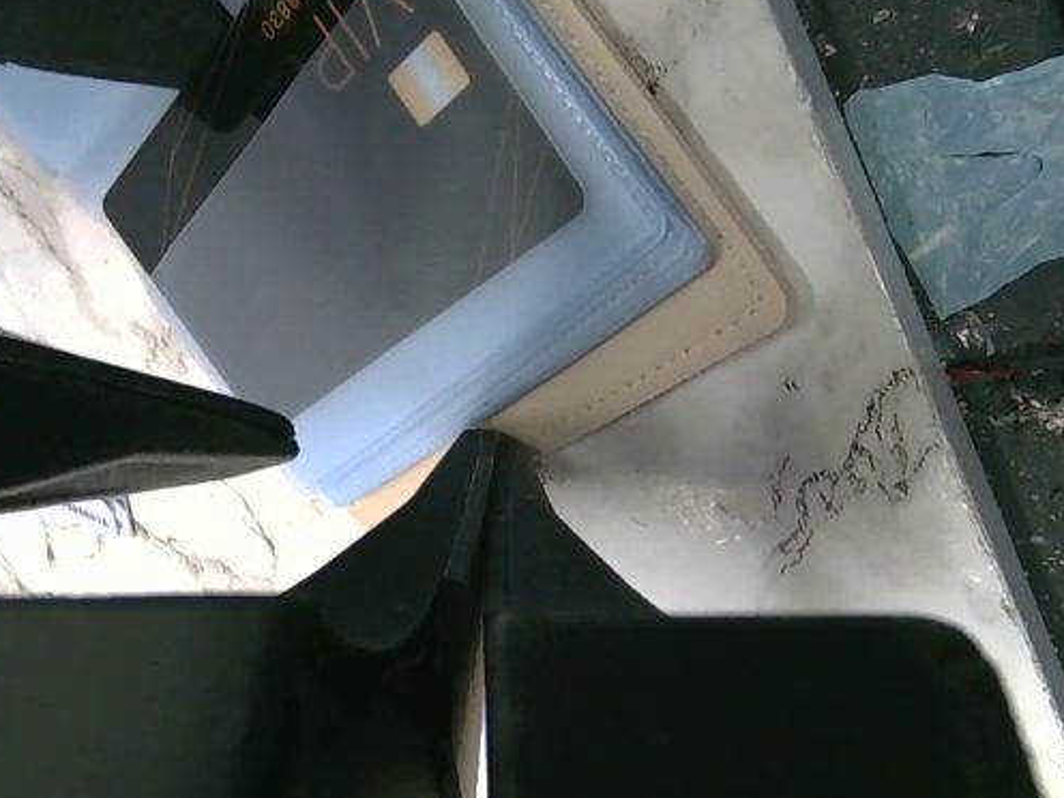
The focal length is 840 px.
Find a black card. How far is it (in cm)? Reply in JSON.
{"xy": [307, 232], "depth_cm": 13.5}
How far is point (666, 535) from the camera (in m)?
0.15
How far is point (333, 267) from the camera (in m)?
0.14
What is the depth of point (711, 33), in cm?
10.8
